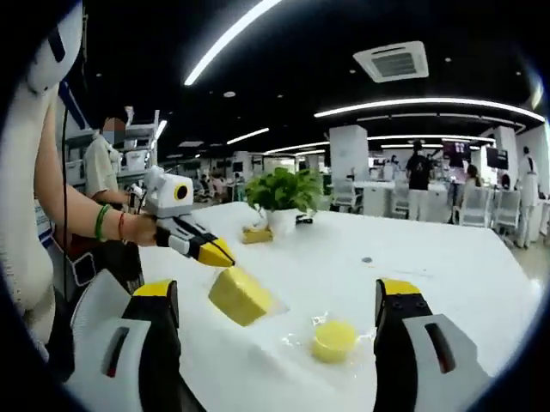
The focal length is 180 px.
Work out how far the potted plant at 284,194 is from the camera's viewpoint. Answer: 0.76 m
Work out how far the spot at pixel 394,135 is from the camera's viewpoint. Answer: 4.80 m
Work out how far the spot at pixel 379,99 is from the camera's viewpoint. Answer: 3.00 m
